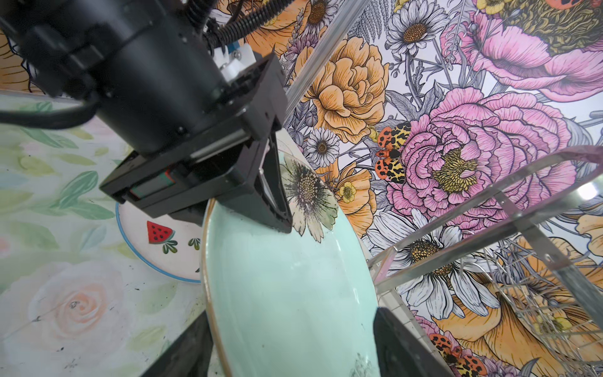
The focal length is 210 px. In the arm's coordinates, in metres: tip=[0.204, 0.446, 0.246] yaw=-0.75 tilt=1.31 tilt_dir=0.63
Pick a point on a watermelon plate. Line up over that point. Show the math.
Watermelon plate: pixel (153, 251)
Going straight down, the gripper lands: below the picture
Error right in the picture ≈ -0.067 m
Error up in the picture ≈ 0.116 m
Picture right, in the arm's axes = (cos(yaw), sin(yaw)) = (cos(-0.75), sin(-0.75)) = (0.732, -0.682)
Picture up, in the arm's axes = (-sin(yaw), cos(yaw)) = (0.682, 0.732)
Move = error right * picture right + error up * picture up = -0.067 * (0.732, -0.682) + 0.116 * (0.682, 0.732) = (0.030, 0.131) m
New position = tip + move = (0.204, 0.446) + (0.030, 0.131) = (0.234, 0.577) m
Length of the move = sqrt(0.030^2 + 0.131^2) = 0.134 m
Lined up to begin with (within 0.02 m)? 0.134 >= 0.02, so no
